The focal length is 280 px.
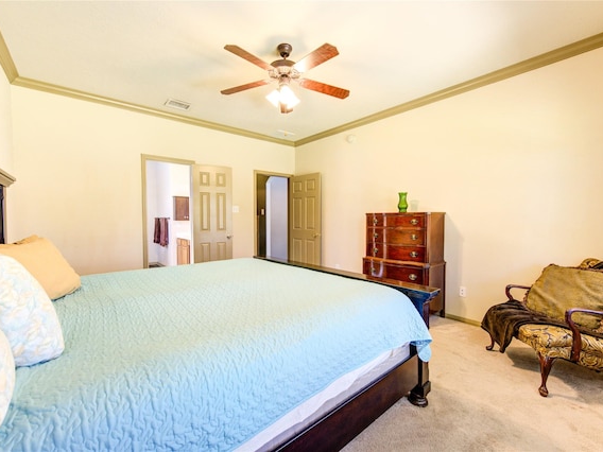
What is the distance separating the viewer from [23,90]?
2867mm

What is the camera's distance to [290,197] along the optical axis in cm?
540

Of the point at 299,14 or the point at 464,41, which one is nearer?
the point at 299,14

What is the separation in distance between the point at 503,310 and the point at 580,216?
1095 mm

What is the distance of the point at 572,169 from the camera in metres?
2.56

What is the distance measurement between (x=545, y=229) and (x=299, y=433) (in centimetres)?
291

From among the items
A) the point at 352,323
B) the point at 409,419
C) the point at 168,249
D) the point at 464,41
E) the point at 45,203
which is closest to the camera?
the point at 352,323

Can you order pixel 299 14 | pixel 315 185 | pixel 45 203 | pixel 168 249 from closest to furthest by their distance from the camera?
1. pixel 299 14
2. pixel 45 203
3. pixel 315 185
4. pixel 168 249

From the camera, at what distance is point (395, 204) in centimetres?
383

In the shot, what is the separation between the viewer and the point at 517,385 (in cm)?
201

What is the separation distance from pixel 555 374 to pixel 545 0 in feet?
8.86

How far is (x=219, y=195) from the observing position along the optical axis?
4.33m

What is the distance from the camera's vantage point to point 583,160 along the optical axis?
251 centimetres

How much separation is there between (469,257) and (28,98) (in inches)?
203

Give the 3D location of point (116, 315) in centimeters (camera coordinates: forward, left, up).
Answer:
(127, 87, -42)

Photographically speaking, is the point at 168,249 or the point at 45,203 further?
the point at 168,249

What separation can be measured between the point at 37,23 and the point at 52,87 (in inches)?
45.9

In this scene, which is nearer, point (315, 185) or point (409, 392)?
point (409, 392)

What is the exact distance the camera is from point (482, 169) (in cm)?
308

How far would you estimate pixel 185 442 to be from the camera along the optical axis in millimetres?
805

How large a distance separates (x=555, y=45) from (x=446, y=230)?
6.30 ft

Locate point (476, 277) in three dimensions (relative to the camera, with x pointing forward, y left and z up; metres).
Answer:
(3.14, -1.93, -0.57)

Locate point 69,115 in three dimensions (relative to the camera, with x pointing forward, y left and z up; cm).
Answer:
(314, 271, 129)
